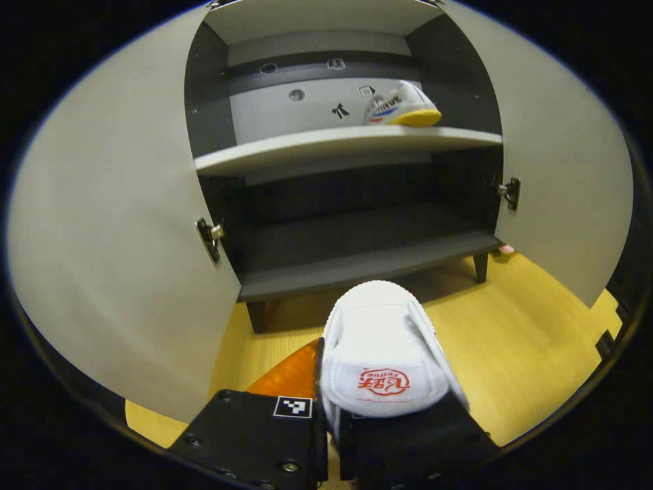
Checking pixel (437, 212) against the open shoe cabinet located at (354, 273), the one with less depth is the open shoe cabinet located at (354, 273).
When pixel (231, 222) and pixel (339, 169) are compared by distance to the camera, the closer is pixel (231, 222).
Pixel (381, 218) lies at roughly 458 mm from the camera.
Measured from the camera, pixel (271, 117) is 425 mm away.
In camera coordinates, pixel (439, 113) has a depth of 189 mm.
Pixel (223, 133) sits 365 mm from the camera.
